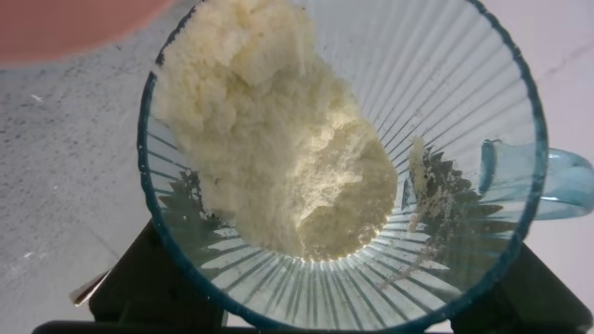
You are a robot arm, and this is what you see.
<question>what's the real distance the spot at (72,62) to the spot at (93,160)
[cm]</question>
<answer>13.7 cm.</answer>
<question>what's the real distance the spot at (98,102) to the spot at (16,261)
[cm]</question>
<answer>22.9 cm.</answer>
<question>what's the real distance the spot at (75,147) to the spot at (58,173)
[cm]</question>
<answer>3.2 cm.</answer>
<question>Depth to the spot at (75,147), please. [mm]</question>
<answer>268 mm.</answer>
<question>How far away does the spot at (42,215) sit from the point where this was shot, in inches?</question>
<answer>12.1 in.</answer>
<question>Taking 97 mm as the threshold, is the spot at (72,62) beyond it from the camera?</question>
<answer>Yes.</answer>
